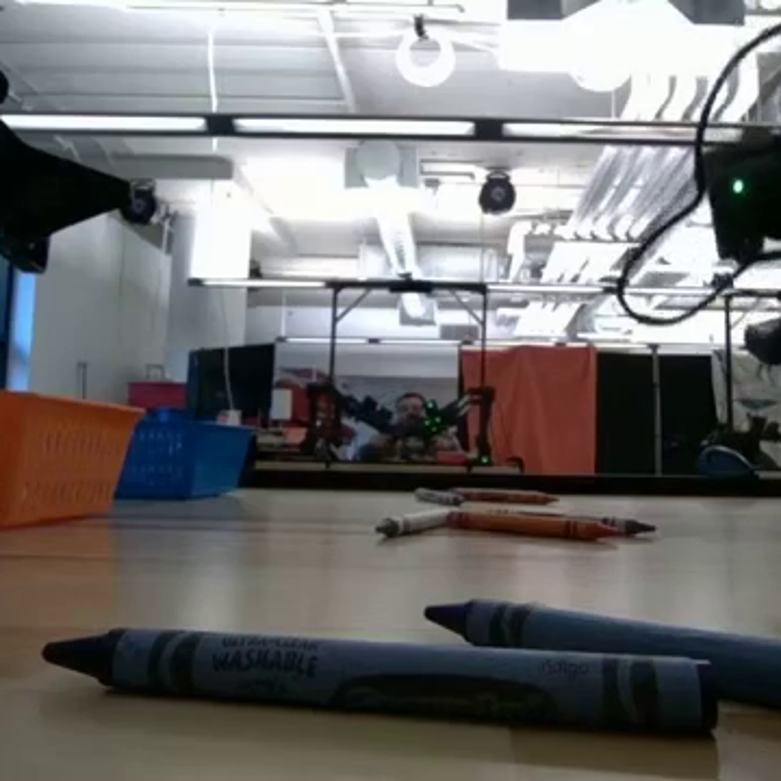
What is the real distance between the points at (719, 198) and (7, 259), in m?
0.467
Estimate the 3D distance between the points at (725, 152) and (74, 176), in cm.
41.7
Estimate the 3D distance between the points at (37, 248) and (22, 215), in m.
0.103
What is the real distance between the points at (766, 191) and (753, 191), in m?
0.008
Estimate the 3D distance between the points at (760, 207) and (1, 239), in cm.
49.5
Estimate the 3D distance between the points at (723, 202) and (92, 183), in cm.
39.4
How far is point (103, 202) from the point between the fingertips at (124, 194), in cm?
1.4
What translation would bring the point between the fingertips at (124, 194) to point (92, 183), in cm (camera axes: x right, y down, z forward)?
-1.4, -0.3, -1.1
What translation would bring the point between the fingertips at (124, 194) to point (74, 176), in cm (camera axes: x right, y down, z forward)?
-2.2, -0.6, -1.5
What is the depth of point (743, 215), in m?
0.472
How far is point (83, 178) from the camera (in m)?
0.408
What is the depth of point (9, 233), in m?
0.414
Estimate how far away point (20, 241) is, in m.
0.427
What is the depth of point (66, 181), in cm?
40.4
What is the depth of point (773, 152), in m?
0.472
